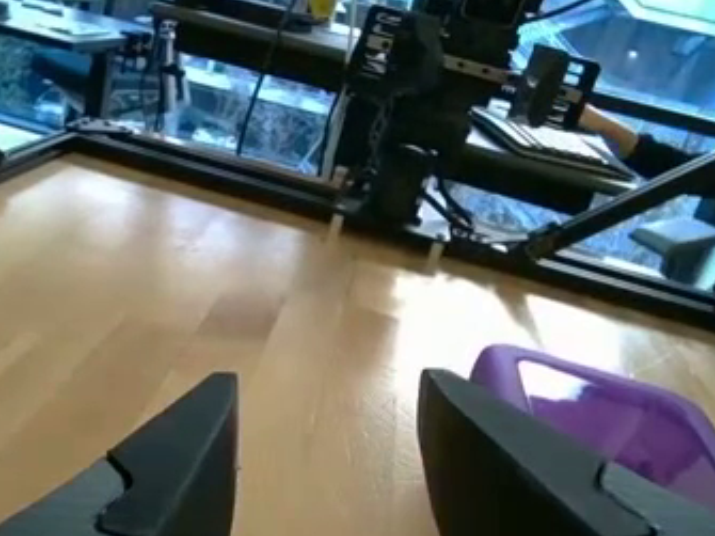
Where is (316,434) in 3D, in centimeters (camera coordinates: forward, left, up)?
(39.6, 2.4, -9.5)

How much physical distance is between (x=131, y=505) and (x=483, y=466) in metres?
0.042

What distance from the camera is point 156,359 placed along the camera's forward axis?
0.416 metres

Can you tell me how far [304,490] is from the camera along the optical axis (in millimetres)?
348

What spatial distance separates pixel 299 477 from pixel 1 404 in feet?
0.524

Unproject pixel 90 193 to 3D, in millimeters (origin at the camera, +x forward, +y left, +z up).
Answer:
(641, 259, 73)

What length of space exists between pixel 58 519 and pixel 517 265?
731 millimetres

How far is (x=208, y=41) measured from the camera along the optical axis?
3.539 ft

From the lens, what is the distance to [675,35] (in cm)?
318.3

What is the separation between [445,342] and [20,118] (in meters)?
2.511

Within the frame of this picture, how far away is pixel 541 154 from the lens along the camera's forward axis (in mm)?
996

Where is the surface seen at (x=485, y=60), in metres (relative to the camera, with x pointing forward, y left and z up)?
(0.572, -0.098, 0.164)

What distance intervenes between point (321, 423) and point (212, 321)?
0.402ft

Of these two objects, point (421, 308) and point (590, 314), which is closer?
point (421, 308)

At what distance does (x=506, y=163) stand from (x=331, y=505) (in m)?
0.707

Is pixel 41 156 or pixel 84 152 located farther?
pixel 84 152

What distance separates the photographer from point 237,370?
1.423 feet

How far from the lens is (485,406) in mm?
91

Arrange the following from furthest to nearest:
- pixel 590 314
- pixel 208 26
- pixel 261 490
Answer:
pixel 208 26 > pixel 590 314 > pixel 261 490

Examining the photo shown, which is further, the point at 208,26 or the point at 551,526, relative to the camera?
the point at 208,26

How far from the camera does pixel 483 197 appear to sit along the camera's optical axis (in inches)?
39.08

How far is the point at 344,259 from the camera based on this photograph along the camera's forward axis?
0.666 metres

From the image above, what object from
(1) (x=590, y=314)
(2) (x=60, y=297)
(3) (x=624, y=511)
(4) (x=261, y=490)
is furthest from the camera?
(1) (x=590, y=314)
